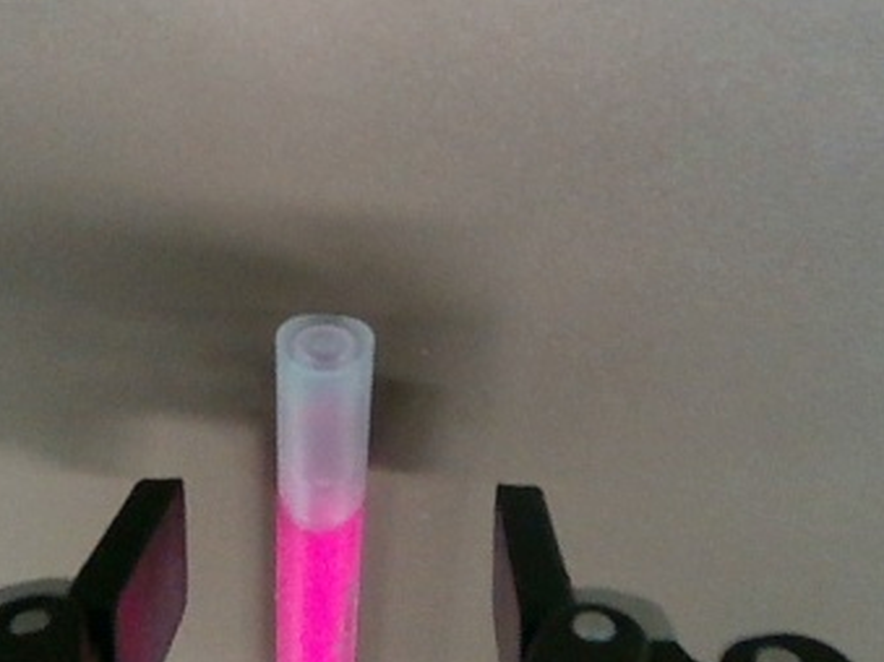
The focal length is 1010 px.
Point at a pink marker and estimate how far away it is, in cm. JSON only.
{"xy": [324, 353], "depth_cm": 15.3}
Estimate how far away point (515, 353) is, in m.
0.164
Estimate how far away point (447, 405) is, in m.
0.170
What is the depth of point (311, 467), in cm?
16.0
